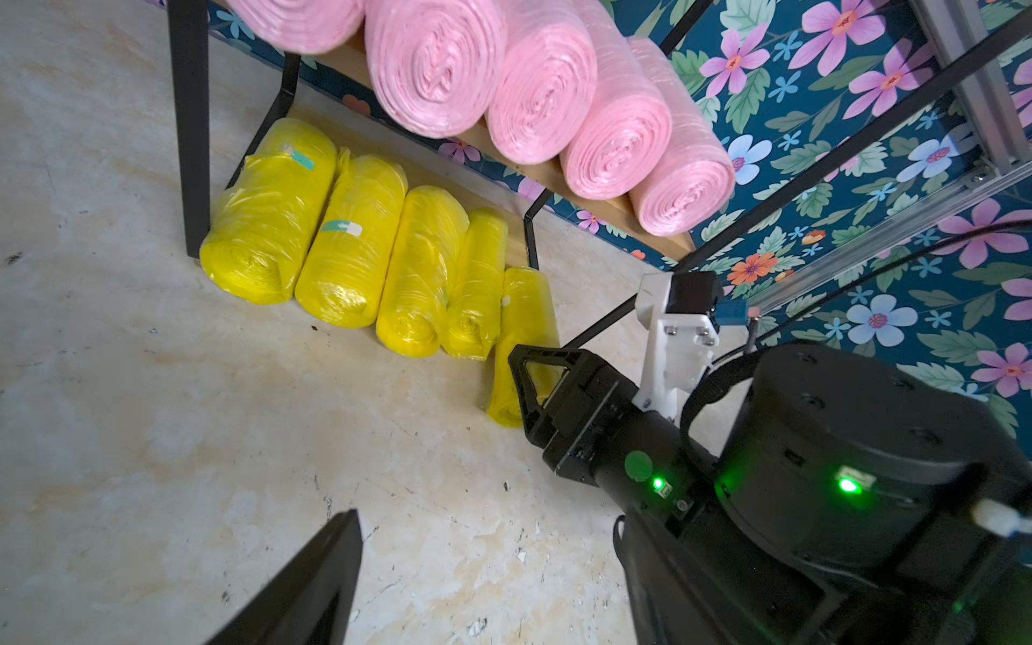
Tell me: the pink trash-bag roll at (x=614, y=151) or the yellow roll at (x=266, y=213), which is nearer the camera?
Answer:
pink trash-bag roll
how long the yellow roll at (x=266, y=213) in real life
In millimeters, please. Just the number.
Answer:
136
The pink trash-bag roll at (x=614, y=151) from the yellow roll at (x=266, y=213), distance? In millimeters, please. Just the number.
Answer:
205
